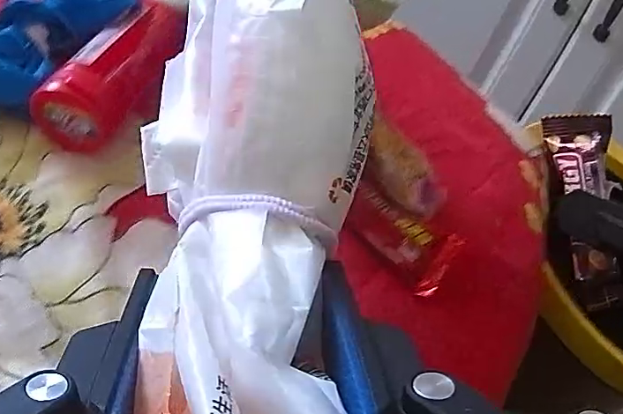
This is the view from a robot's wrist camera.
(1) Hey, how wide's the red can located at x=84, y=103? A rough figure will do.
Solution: Probably around 3 cm.
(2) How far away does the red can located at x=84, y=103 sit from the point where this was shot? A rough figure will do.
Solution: Estimated at 19 cm.
